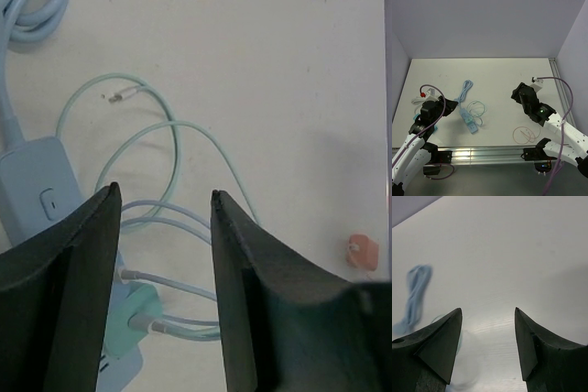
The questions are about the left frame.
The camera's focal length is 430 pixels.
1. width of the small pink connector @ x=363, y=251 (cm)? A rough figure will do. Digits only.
5
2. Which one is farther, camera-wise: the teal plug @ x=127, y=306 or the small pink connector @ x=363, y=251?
small pink connector
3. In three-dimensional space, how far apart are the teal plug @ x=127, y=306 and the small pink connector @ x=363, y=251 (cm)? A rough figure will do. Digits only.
46
